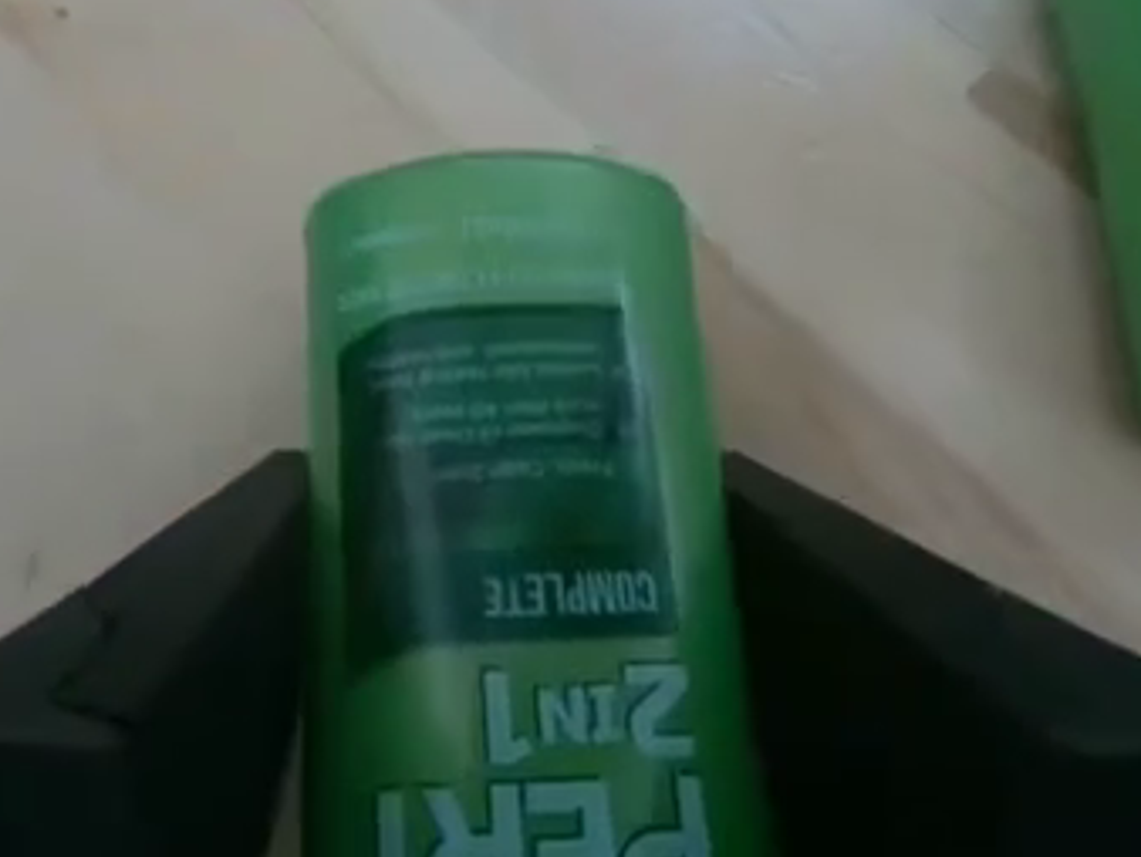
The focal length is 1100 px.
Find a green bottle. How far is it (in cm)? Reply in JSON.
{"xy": [518, 531], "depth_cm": 8.5}
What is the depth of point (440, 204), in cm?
9.6
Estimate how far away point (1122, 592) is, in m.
0.112
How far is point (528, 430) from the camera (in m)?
0.088
